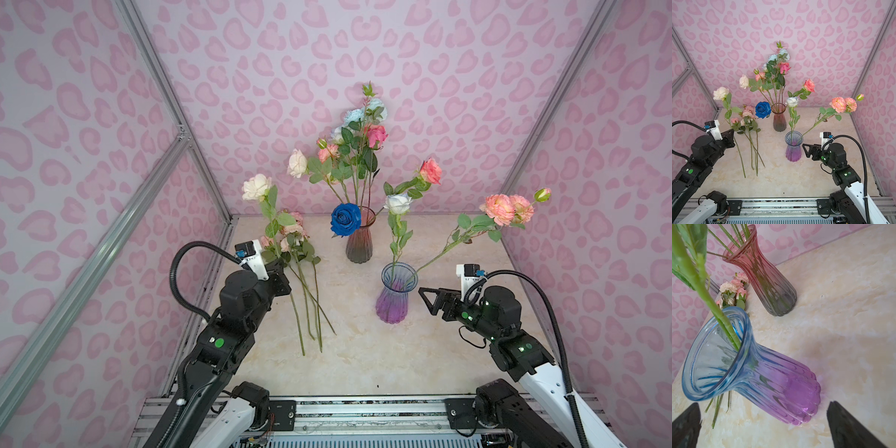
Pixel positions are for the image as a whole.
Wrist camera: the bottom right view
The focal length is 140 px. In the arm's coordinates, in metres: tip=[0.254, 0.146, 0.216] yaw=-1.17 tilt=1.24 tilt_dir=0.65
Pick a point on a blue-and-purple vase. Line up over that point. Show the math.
Blue-and-purple vase: at (759, 373)
Where the gripper would land: (839, 433)
Gap right in the picture ≈ -0.033 m
Gap up in the picture ≈ 0.047 m
Picture right, in the arm's axes = (cos(yaw), sin(yaw)) = (cos(-1.17), sin(-1.17)) = (0.390, -0.921)
Picture up, in the arm's axes = (-sin(yaw), cos(yaw)) = (0.921, 0.390)
Move = gap right × picture right + gap up × picture up = -0.033 × (0.390, -0.921) + 0.047 × (0.921, 0.390) = (0.030, 0.049) m
Goal = tip + move = (0.254, 0.146) + (0.030, 0.049) = (0.284, 0.195) m
Length of the move = √(0.030² + 0.049²) = 0.057 m
Lined up before moving (within 0.02 m)? 0.057 ≥ 0.02, so no
